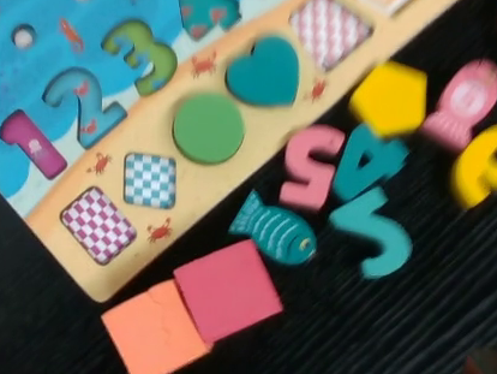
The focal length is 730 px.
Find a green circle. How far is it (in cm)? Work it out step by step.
Pixel: (208, 125)
Endpoints: (173, 129), (244, 129)
Size in the image = 244 - 173 = 71 px
Real size ≈ 3.5 cm
Depth = focal length · real size / size in the image = 730 · 3.5 / 71 = 36.0 cm
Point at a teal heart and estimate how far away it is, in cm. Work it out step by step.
Pixel: (262, 78)
Endpoints: (226, 71), (298, 71)
Size in the image = 298 - 226 = 72 px
Real size ≈ 3.5 cm
Depth = focal length · real size / size in the image = 730 · 3.5 / 72 = 35.5 cm
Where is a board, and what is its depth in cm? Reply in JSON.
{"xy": [99, 83], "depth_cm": 37.0}
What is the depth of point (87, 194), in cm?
36.1
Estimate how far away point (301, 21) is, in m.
0.36
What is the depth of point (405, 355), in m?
0.34
